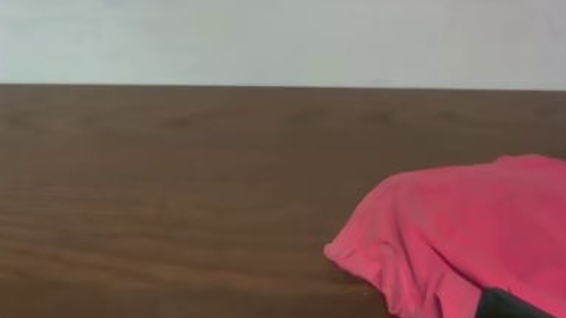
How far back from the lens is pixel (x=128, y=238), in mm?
360
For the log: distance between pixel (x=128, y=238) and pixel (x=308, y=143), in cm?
20.8
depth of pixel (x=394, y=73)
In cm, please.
60.4
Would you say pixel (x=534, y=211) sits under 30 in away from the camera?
Yes.
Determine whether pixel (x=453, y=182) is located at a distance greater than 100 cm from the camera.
No.
